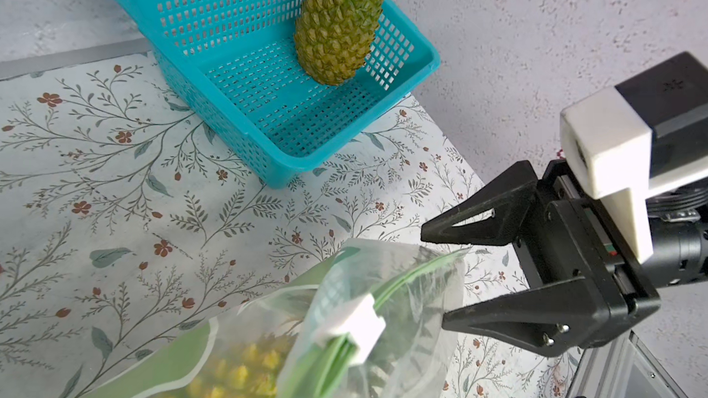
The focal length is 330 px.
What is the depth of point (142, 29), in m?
0.315
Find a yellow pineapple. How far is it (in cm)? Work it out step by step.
Location: (337, 21)
Endpoints: (304, 1), (377, 27)
Apparent size = sqrt((377 - 304)^2 + (27 - 1)^2) = 77 px
Physical size ≈ 10.7 cm
Depth = focal length * physical size / apparent size = 330 * 10.7 / 77 = 45.9 cm
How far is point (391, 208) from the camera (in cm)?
47.5
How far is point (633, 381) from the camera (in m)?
0.565
